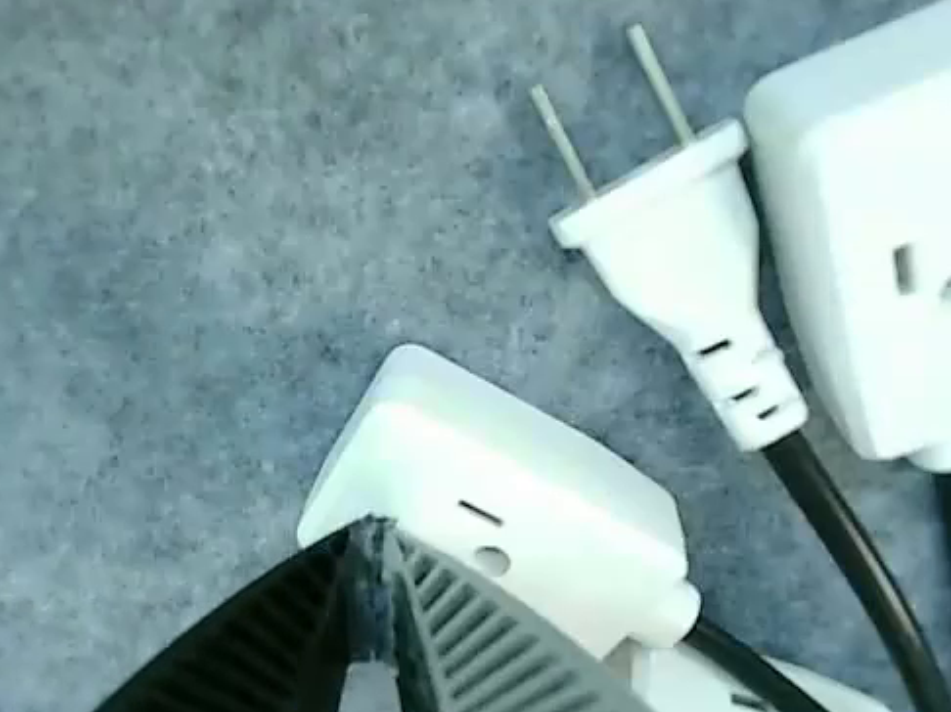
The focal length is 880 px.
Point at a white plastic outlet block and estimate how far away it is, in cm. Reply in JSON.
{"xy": [899, 139], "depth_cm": 8.9}
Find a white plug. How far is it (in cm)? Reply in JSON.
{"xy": [668, 233], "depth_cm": 10.2}
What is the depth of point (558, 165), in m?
0.110
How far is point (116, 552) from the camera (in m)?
0.140
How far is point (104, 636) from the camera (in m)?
0.148
